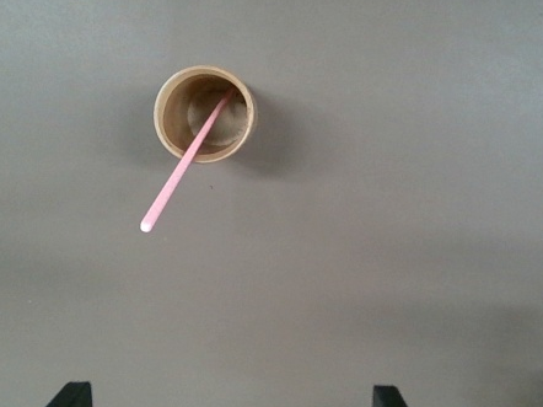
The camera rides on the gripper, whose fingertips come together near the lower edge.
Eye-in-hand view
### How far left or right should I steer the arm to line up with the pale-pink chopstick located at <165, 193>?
64 millimeters to the left

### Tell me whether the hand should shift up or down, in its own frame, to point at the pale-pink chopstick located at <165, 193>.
up

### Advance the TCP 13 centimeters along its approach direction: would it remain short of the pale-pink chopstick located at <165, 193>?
yes

